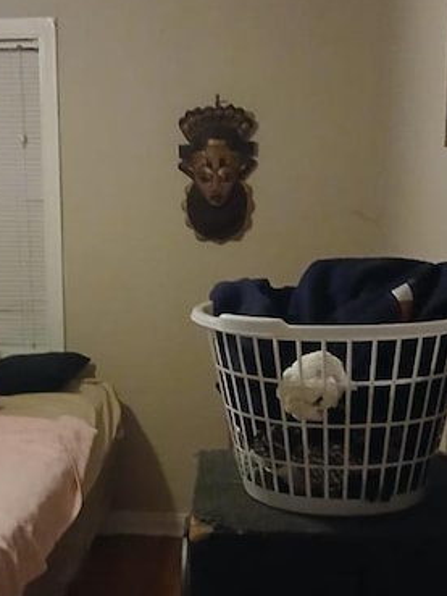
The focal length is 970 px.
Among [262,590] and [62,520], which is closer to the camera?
[262,590]

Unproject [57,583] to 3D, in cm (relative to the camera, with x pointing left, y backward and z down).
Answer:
(48, -270, 82)

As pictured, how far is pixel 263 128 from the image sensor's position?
3574mm

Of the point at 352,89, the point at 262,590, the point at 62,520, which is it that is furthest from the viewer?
the point at 352,89

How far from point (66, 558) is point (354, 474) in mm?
1747

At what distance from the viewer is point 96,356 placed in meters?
3.69

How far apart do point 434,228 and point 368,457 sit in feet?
3.97

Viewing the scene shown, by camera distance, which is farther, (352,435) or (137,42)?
(137,42)

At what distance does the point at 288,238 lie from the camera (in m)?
3.61

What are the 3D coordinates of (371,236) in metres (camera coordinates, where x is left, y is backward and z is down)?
(-0.53, -3.58, -0.22)

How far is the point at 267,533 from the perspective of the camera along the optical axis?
1.21m

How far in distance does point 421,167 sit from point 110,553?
1821mm

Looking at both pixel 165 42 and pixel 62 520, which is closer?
pixel 62 520

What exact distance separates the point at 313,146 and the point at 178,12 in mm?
681

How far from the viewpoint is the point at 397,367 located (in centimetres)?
121

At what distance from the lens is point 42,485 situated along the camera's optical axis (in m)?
2.46

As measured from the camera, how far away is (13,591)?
2077 millimetres

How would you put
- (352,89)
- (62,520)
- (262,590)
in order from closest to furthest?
(262,590)
(62,520)
(352,89)

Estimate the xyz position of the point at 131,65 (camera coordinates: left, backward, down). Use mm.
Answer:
(338, -3569, -839)

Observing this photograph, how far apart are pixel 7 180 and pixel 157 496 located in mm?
1344

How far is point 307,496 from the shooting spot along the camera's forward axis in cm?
126

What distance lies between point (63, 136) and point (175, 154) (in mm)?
421

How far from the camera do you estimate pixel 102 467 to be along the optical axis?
3.20 metres
